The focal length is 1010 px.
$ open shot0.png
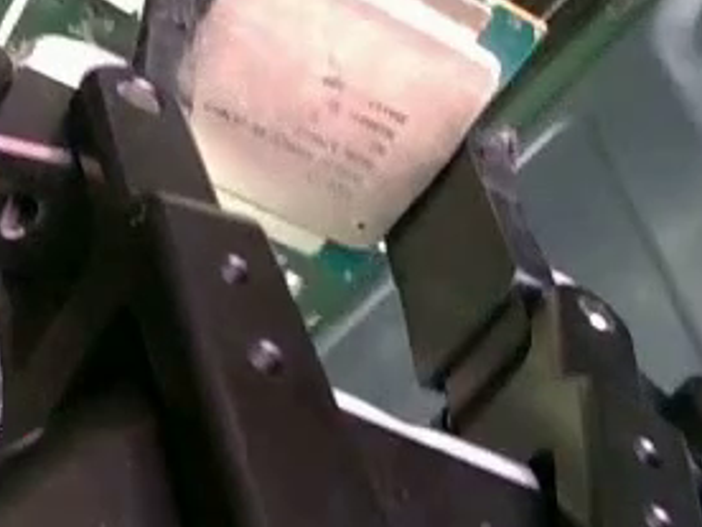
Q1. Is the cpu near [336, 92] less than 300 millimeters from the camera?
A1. yes

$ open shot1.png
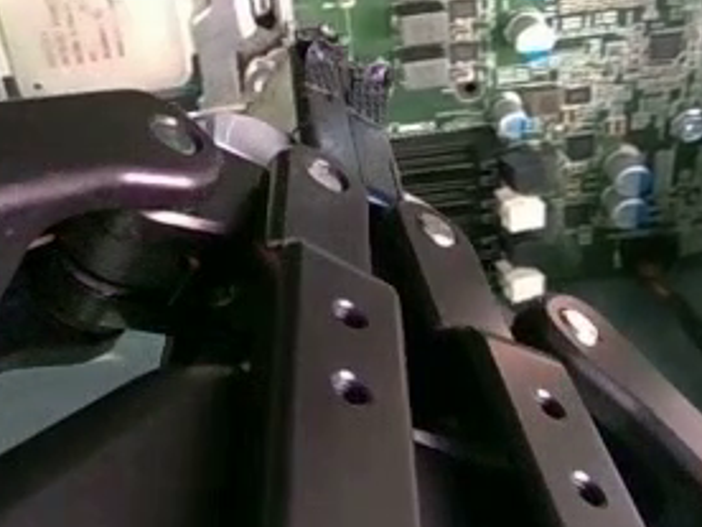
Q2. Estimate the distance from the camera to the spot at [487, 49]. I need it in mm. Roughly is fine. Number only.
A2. 221

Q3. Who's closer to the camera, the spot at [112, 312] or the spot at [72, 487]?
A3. spot at [72, 487]

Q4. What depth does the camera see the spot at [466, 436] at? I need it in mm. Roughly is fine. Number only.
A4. 102

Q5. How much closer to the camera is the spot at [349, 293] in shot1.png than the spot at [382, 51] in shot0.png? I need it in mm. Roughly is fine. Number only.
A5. 43

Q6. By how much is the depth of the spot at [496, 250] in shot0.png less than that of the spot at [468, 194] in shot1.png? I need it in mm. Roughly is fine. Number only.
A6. 99

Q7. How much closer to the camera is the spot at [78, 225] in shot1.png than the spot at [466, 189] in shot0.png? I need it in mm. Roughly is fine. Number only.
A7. 43

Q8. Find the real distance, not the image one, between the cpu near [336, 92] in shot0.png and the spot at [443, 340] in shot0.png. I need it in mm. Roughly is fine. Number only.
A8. 38

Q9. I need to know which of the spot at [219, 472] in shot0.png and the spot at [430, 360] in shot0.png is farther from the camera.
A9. spot at [430, 360] in shot0.png

